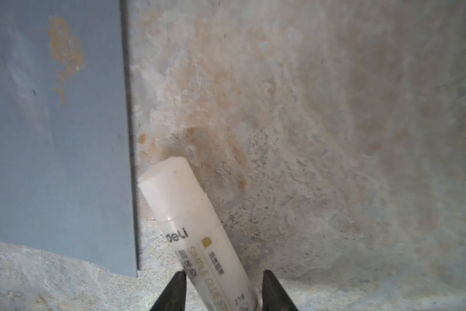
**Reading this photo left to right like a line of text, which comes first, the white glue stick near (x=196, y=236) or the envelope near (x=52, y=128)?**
the envelope

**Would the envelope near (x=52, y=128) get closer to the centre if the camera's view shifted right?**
no

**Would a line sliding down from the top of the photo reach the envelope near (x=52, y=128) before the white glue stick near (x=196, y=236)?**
yes

